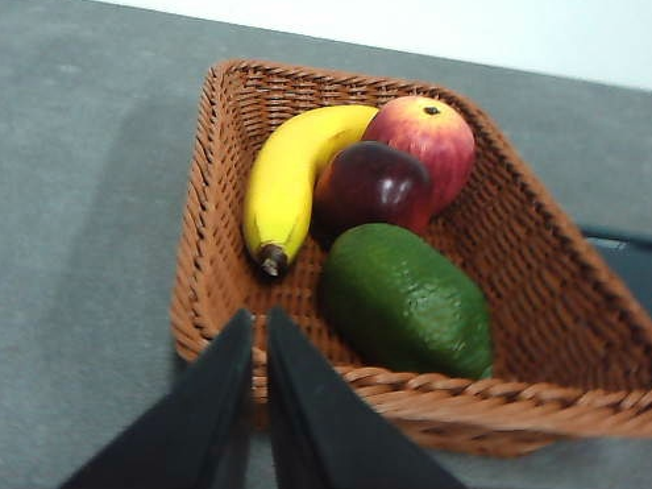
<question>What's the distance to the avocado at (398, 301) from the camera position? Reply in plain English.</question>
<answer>Seen from the camera, the avocado at (398, 301) lies at a depth of 24.5 cm.</answer>
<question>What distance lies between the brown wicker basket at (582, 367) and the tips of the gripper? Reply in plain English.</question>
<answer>The Euclidean distance from the gripper fingertips to the brown wicker basket at (582, 367) is 19.3 cm.</answer>
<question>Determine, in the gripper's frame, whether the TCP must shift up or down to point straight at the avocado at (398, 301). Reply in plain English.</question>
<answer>To aim directly at the avocado at (398, 301), the end effector must shift, in its own frame, down.</answer>
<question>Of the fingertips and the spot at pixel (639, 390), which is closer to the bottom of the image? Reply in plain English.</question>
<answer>The spot at pixel (639, 390) is closer to the bottom edge than the fingertips.</answer>
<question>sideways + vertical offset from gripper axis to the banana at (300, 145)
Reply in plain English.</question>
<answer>The sideways and vertical offset from the gripper's axis to the banana at (300, 145) is 2.3 cm to the right and 3.4 cm down.</answer>
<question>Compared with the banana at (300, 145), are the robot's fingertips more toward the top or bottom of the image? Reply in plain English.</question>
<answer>The robot's fingertips are nearer the bottom of the image than the banana at (300, 145).</answer>
